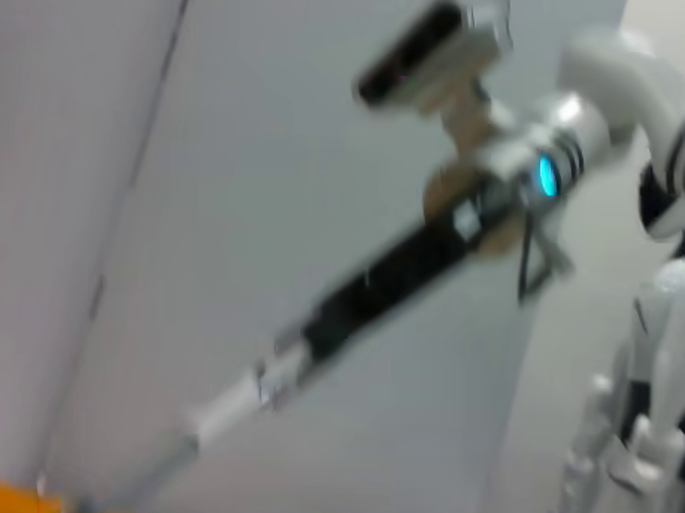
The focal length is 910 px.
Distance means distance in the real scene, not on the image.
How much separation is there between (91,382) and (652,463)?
1.291 metres

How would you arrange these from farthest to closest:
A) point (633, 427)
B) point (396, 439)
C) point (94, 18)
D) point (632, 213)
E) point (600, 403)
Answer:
point (632, 213), point (600, 403), point (633, 427), point (396, 439), point (94, 18)

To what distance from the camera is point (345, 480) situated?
0.816m

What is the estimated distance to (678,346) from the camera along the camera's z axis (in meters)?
1.801

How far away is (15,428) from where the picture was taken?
0.789 metres

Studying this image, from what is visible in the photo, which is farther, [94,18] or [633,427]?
[633,427]

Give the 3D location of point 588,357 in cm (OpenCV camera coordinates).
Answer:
(70.4, 28.9, 258.8)

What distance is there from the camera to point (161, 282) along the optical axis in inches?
33.71

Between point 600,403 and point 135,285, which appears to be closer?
point 135,285

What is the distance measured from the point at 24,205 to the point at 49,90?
8.7cm

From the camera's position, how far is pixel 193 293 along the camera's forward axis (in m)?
0.850

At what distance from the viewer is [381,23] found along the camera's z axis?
822 mm

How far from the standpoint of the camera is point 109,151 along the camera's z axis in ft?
2.641

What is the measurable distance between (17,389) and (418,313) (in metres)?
0.340

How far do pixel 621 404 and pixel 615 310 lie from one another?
0.517 metres

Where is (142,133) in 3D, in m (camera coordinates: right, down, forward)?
(-0.187, -0.116, 0.861)

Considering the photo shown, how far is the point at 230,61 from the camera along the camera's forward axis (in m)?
0.851

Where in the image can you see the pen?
(224, 412)
